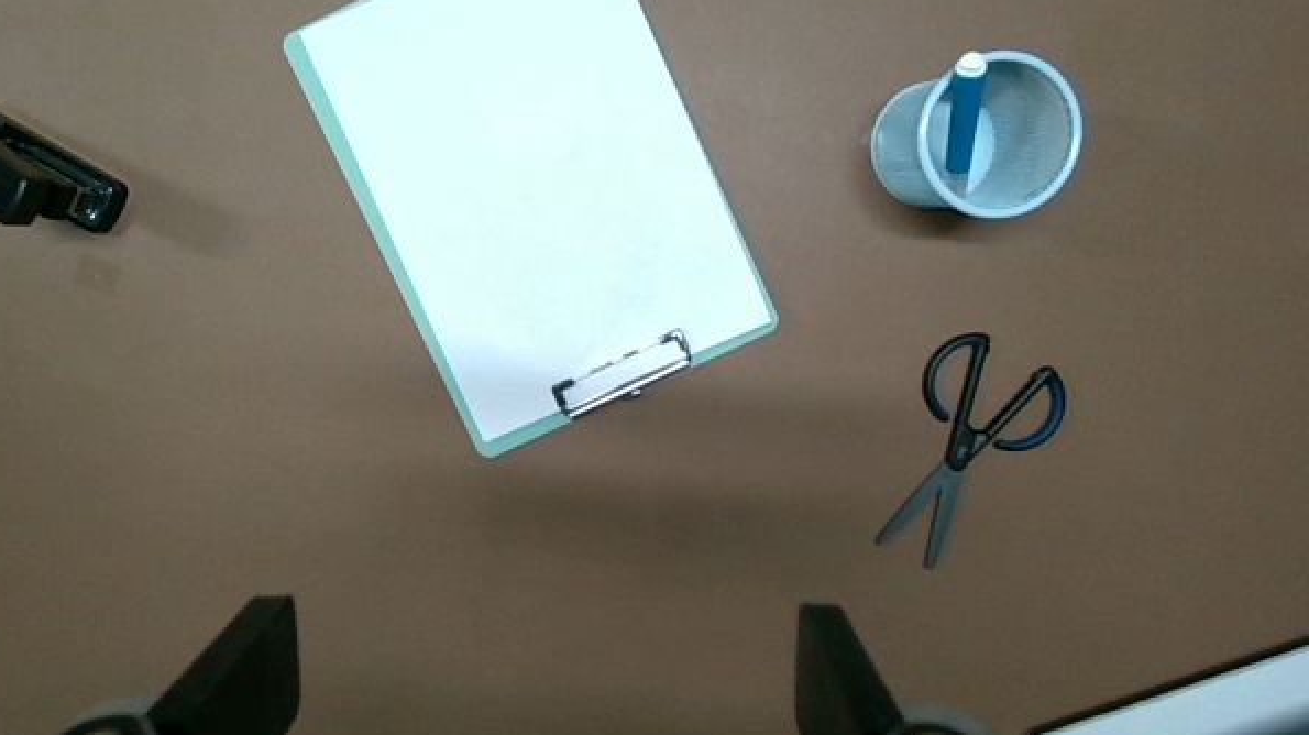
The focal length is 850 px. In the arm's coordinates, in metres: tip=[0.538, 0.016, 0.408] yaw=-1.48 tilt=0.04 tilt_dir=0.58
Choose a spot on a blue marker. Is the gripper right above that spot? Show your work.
Blue marker: pixel (964, 113)
Going straight down, the gripper lands at: (600, 355)
Gap right in the picture ≈ 0.204 m
Gap up in the picture ≈ 0.144 m
Picture right, in the arm's axes = (cos(yaw), sin(yaw)) = (cos(-1.48), sin(-1.48)) = (0.091, -0.996)
Picture up, in the arm's axes = (-sin(yaw), cos(yaw)) = (0.996, 0.091)
Move = gap right × picture right + gap up × picture up = 0.204 × (0.091, -0.996) + 0.144 × (0.996, 0.091) = (0.162, -0.190) m
New position = tip + move = (0.538, 0.016) + (0.162, -0.190) = (0.700, -0.174) m
Distance to move = √(0.162² + (-0.190)²) = 0.250 m
Lined up (within 0.02 m)? 0.250 ≥ 0.02, so no
